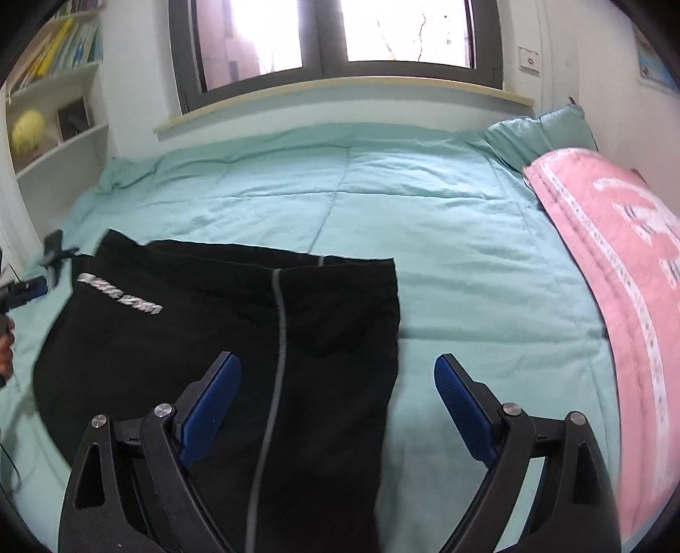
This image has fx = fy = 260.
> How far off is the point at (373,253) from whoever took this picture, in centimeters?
35.7 cm
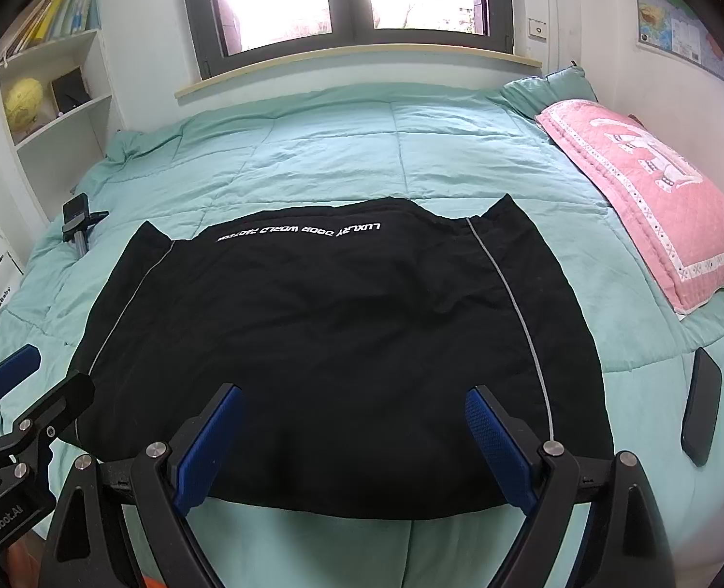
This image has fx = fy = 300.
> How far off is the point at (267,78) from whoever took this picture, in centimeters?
81.7 cm
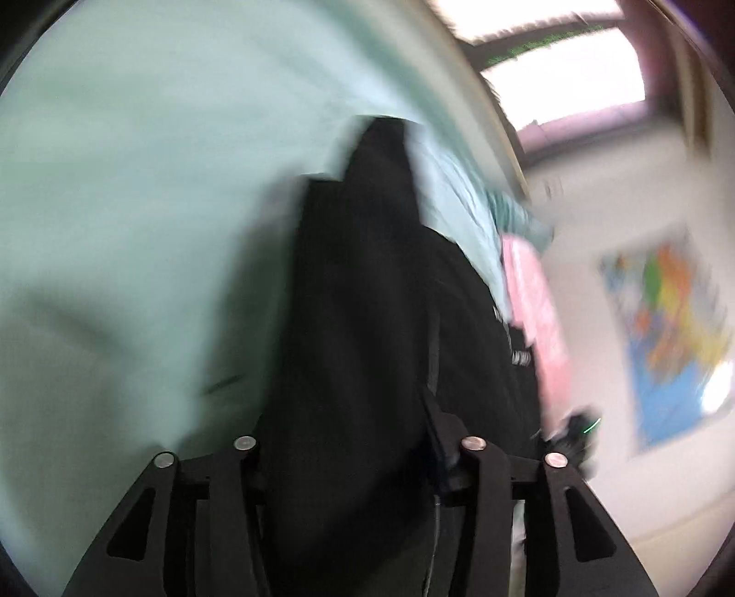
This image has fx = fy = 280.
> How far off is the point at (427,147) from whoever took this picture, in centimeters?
64.4 cm
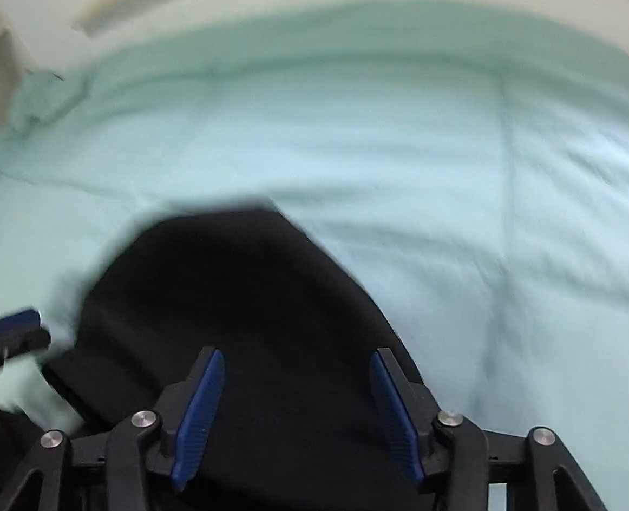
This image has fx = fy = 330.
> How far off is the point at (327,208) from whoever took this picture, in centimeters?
26.2 cm
